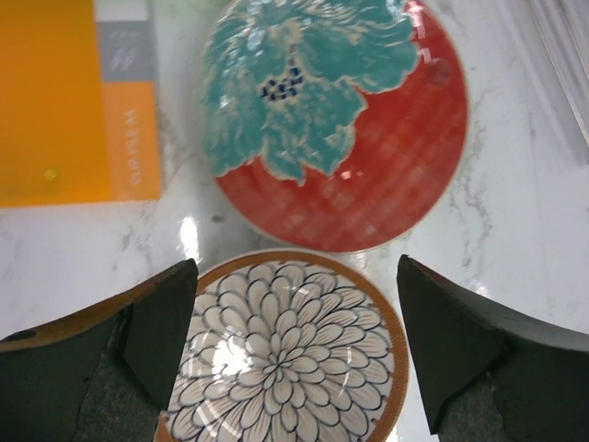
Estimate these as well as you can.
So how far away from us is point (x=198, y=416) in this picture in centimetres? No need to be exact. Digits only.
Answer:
29
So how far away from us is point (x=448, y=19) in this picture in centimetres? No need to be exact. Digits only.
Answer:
31
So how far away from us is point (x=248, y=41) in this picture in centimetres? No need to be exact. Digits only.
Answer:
26
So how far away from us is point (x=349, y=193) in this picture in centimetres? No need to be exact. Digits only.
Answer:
29
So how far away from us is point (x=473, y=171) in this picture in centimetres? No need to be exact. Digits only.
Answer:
32
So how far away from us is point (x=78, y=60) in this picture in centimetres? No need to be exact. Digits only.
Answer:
25
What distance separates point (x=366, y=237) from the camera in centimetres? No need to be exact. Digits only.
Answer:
29
